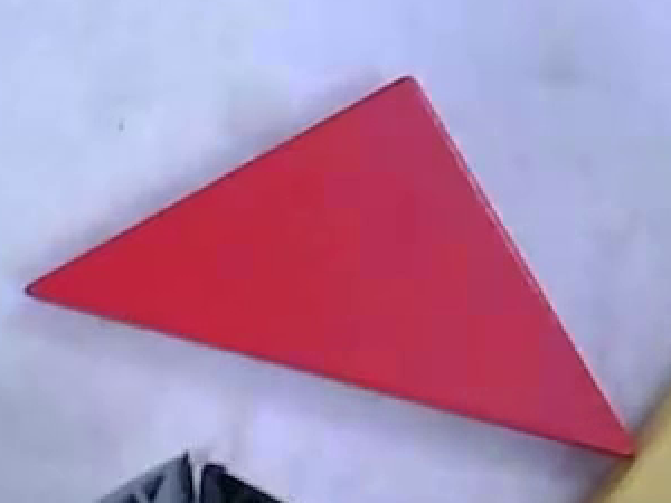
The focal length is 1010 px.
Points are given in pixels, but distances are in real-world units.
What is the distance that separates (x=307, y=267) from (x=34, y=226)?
4.4cm

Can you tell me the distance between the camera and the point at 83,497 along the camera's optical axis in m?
0.152

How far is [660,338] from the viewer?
0.543 feet

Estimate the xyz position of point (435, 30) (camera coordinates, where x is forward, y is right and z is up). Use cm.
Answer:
(17.0, 1.6, 3.6)

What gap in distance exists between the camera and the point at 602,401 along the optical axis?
0.155 metres

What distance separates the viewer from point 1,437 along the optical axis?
0.152 meters

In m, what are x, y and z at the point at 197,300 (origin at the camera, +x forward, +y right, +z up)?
(0.152, -0.021, -0.007)

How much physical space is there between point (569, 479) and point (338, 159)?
6.2 centimetres

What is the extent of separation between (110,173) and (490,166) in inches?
2.42

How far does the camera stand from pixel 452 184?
6.25 inches

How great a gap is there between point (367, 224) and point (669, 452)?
5.6cm

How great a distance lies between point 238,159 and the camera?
6.44 inches

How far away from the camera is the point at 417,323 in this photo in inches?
6.06

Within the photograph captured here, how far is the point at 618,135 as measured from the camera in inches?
6.71

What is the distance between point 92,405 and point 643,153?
0.320 ft

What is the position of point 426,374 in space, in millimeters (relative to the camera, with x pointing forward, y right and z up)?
(153, 14, -19)

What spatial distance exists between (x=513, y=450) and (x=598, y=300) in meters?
0.028

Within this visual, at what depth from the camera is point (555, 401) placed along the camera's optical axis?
154 millimetres
